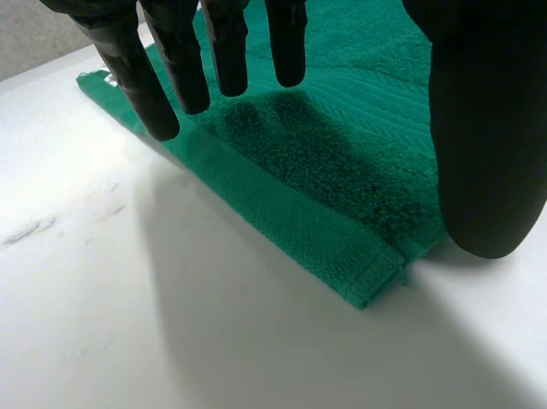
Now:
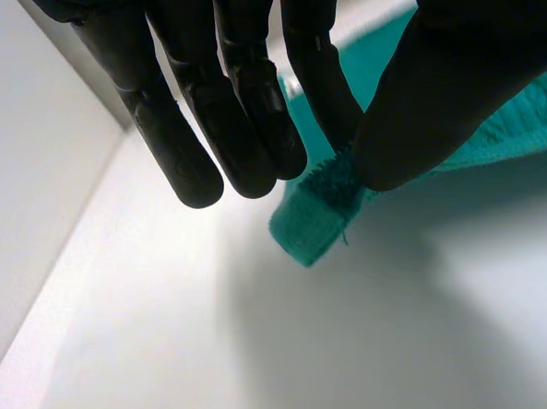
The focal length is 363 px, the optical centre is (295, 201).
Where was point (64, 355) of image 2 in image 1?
out of view
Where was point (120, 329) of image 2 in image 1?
out of view
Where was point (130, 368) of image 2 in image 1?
out of view
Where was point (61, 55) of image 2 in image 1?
out of view
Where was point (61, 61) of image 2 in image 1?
out of view
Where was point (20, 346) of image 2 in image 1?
out of view
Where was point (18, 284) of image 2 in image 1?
out of view
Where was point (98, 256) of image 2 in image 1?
out of view
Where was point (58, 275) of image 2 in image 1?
out of view
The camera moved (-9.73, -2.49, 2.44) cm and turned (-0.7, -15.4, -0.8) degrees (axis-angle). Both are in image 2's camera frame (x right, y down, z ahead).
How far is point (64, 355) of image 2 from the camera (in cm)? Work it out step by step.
Match in image 1: out of view, so can't triangulate
Depth by eye: about 24.2 cm
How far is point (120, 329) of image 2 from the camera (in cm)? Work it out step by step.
Match in image 1: out of view, so can't triangulate
Depth by eye: about 23.1 cm
